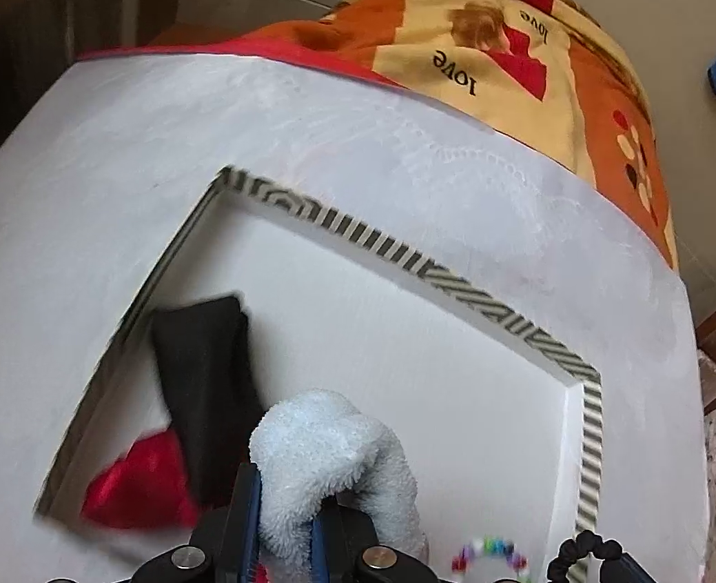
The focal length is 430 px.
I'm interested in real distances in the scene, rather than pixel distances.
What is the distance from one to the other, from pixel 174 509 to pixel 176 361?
70mm

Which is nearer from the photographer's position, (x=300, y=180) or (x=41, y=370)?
(x=41, y=370)

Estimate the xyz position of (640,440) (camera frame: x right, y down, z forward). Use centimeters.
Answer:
(31.5, 13.9, 36.6)

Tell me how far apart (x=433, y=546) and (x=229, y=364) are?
0.16m

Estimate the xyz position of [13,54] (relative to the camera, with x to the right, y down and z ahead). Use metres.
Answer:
(-0.330, -0.273, 0.280)

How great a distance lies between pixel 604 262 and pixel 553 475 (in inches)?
8.82

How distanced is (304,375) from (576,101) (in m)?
0.47

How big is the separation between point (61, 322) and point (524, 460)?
0.32 metres

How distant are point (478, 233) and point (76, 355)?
0.975 ft

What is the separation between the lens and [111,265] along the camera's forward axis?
8.77 inches

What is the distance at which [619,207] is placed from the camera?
40.7cm

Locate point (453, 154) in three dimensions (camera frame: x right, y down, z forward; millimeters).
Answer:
(82, -117, 340)

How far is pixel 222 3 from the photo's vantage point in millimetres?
543

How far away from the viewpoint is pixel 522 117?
0.38 metres

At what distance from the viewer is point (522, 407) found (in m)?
0.30

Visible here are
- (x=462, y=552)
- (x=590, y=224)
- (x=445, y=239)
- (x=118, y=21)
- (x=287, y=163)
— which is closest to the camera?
(x=462, y=552)

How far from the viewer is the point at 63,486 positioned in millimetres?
143

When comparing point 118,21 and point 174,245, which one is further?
point 118,21

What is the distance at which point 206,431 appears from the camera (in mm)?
167

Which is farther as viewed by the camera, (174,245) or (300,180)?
(300,180)

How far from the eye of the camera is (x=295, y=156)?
11.64 inches

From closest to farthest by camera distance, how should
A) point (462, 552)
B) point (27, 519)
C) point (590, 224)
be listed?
1. point (27, 519)
2. point (462, 552)
3. point (590, 224)

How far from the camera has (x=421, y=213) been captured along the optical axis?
1.046ft
